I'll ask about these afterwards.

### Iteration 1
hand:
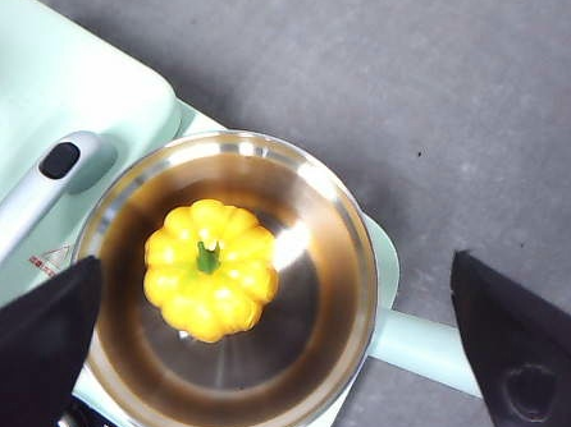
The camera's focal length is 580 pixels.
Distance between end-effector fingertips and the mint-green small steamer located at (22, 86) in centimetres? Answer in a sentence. That's about 30.6 cm.
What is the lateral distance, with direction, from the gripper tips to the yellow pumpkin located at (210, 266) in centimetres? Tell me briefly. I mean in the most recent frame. Approximately 3.7 cm left.

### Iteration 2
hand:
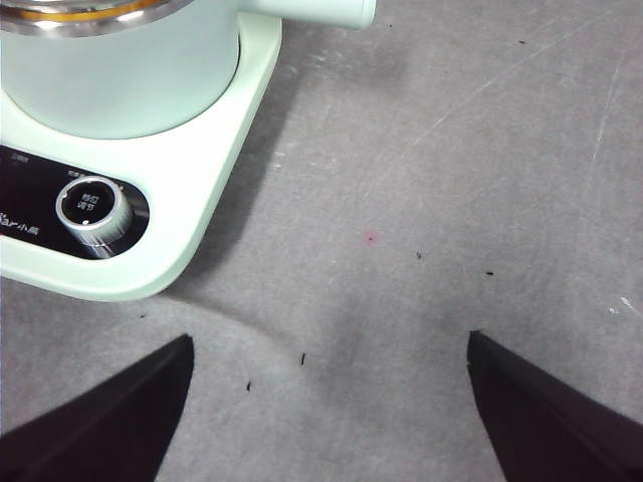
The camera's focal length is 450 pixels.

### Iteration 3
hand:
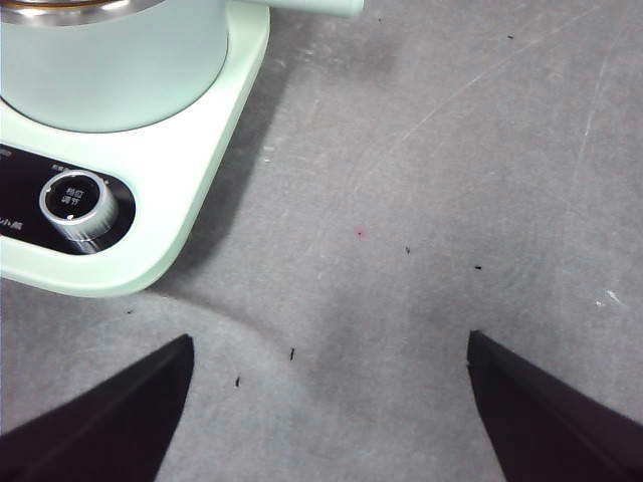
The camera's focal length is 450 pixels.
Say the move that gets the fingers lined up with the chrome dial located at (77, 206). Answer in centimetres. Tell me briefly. 12.9 cm left and 0.4 cm up in the gripper's frame.
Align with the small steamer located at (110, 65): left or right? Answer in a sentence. That's left.

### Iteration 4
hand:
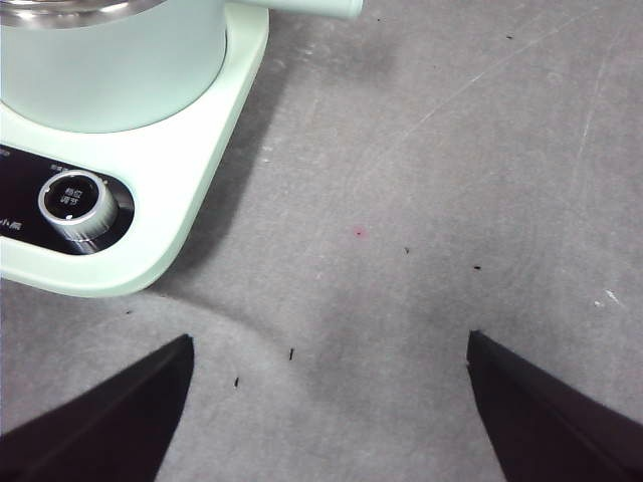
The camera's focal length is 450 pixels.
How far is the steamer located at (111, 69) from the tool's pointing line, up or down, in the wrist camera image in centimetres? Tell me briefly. Around 6.9 cm up, I think.
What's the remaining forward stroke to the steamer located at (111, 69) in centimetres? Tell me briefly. About 14.4 cm along the axis.
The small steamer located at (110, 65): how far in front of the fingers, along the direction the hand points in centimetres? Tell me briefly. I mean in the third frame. About 14.3 cm.
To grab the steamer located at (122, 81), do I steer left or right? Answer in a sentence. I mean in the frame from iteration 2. I'm going with left.
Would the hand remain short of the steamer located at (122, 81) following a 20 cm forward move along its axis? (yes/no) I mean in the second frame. no
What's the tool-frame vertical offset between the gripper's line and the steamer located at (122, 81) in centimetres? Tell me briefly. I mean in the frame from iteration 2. 6.3 cm up relative to the gripper axis.
